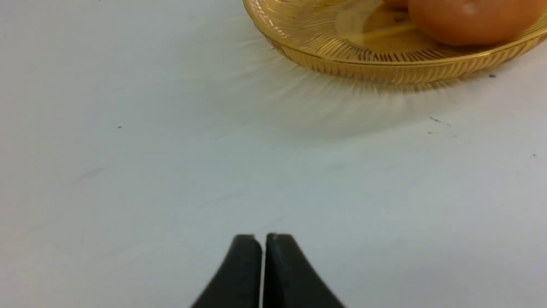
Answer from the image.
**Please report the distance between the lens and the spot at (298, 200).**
Approximately 29.4 centimeters.

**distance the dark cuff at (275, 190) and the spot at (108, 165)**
No dark cuff in view, so I can't say.

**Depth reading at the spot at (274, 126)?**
That's 34.7 centimeters.

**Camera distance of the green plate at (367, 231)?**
I can't tell, because I don't see any green plate.

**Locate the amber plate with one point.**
(316, 13)

